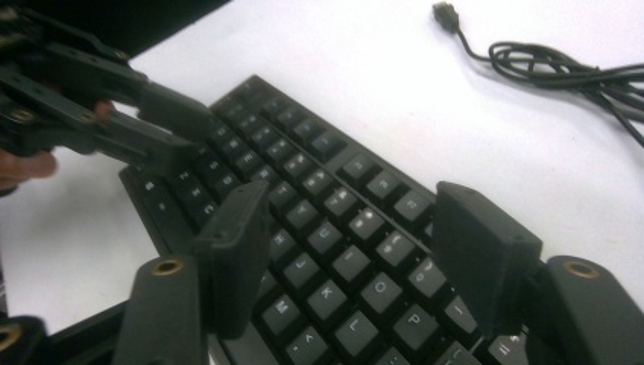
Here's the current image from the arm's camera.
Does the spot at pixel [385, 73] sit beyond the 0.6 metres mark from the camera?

no

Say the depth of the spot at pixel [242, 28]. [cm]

Around 35 centimetres.

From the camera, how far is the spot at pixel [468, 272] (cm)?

About 8 centimetres.

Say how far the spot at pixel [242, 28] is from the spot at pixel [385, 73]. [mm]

Estimated: 184 millimetres.

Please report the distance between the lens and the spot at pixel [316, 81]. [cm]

Estimated at 27 centimetres.

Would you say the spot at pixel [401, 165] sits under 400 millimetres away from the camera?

yes

